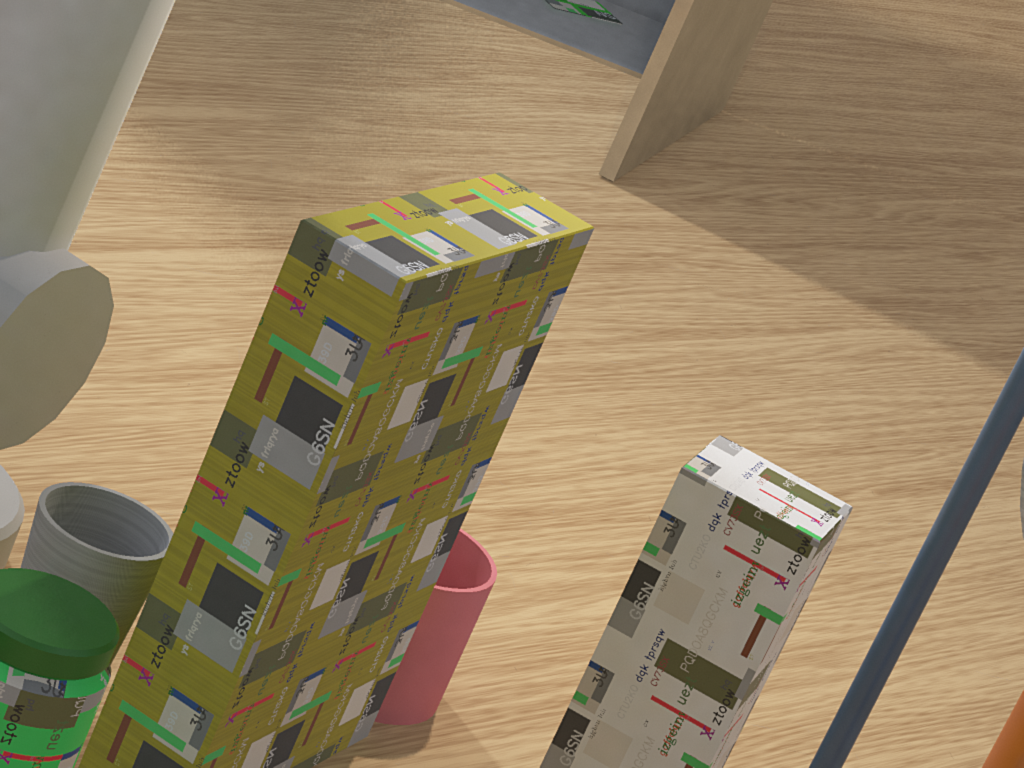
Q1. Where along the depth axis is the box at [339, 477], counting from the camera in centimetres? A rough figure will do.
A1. 132

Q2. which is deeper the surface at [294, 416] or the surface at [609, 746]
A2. surface at [609, 746]

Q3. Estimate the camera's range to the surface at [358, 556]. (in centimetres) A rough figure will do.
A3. 139

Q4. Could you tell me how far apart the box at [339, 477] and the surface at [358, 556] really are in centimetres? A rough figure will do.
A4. 8

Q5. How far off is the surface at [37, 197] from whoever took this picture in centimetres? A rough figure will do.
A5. 144

